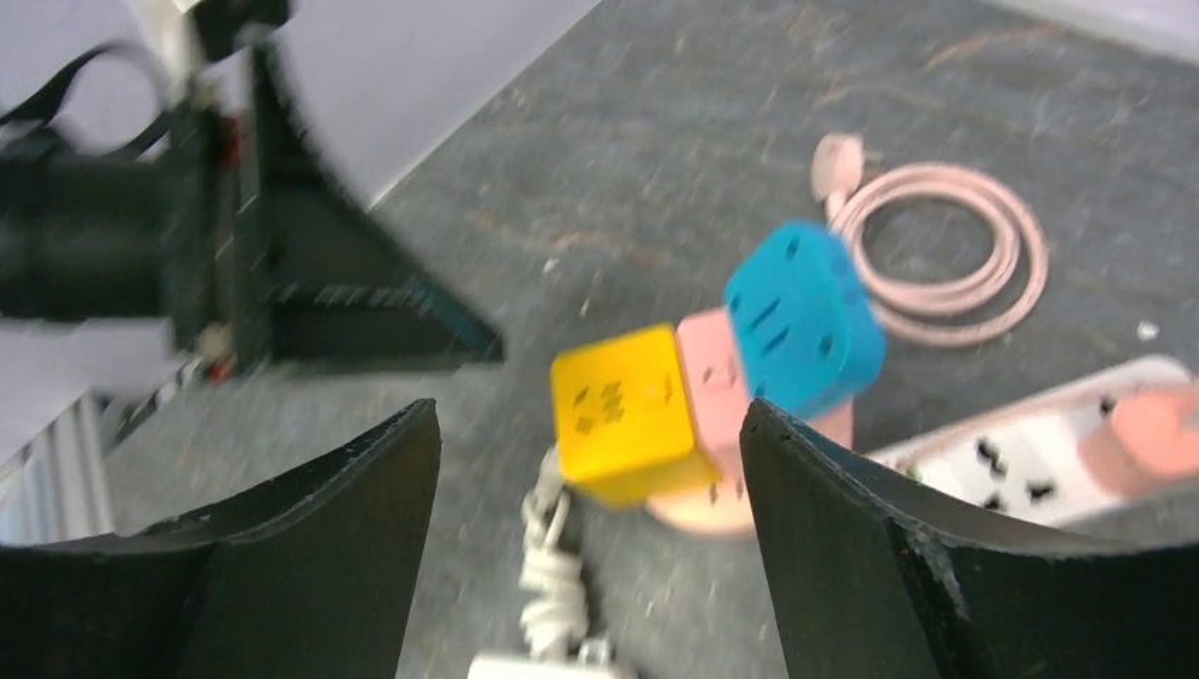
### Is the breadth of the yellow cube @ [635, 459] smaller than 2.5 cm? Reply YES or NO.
NO

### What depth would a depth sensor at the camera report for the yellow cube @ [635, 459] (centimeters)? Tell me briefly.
24.8 cm from the camera.

